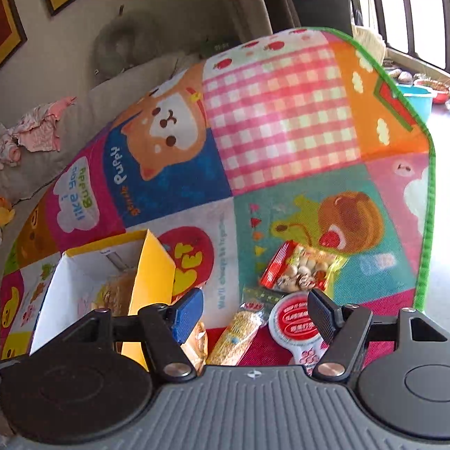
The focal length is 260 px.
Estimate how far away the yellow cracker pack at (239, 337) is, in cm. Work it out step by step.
Physical size ≈ 2.8 cm
Opposite edges: (225, 328), (250, 344)
Size in the image = √((250 − 225)² + (344 − 328)²) = 30 px
Distance from the camera = focal length × physical size / size in the image = 260 × 2.8 / 30 = 24.3 cm
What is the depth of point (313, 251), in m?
0.28
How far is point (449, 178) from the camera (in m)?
1.03
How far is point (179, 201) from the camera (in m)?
0.39
